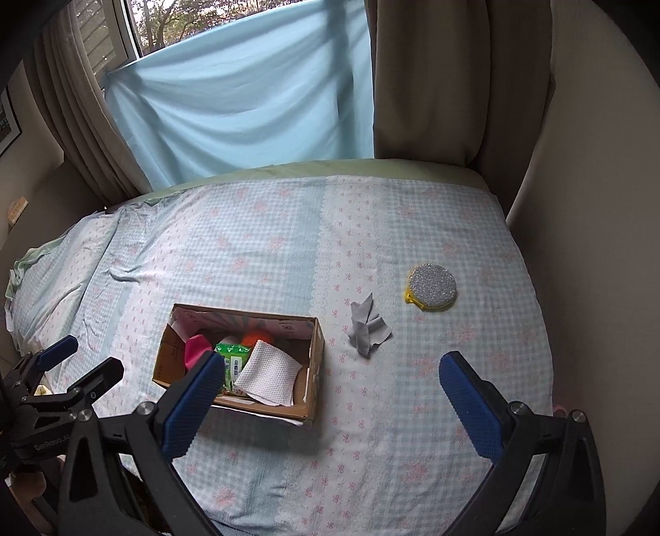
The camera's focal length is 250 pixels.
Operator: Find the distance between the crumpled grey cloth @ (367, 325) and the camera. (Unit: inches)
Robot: 19.2 in
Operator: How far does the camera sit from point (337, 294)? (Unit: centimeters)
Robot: 55.3 cm
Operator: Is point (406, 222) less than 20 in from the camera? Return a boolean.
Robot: False
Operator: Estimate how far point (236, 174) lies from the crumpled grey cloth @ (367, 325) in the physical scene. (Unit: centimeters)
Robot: 75.9 cm
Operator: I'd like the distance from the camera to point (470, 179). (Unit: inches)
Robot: 28.2 in
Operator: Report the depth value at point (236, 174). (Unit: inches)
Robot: 34.0 in
